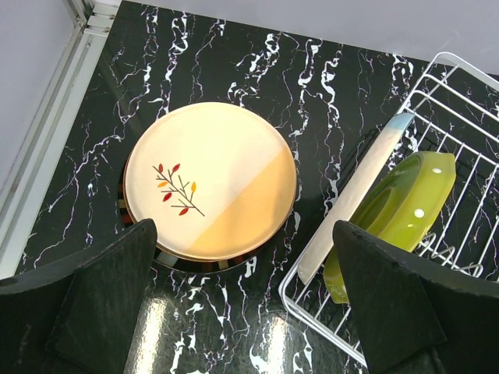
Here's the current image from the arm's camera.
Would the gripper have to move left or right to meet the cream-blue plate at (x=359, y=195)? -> Right, that's it.
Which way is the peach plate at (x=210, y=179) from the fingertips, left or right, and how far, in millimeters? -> 49 mm to the left, approximately.
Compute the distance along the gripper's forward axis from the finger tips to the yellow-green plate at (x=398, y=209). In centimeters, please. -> Approx. 6.9 cm.
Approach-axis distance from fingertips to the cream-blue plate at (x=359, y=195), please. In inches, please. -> It's 2.6 in.
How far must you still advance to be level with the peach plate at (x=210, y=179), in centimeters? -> Roughly 17.2 cm ahead of the tips.
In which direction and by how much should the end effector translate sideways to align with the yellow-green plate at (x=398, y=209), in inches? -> For the yellow-green plate at (x=398, y=209): 4.9 in to the right.
